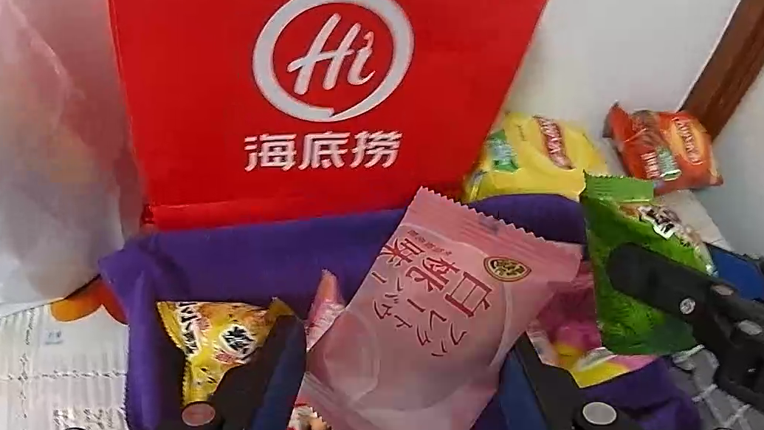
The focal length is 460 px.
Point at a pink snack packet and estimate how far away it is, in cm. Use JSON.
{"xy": [402, 373], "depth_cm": 10.2}
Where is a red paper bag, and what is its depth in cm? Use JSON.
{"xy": [328, 3], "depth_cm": 20.0}
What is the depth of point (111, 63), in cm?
26.6
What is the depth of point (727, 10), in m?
0.455
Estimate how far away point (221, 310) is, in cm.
23.0
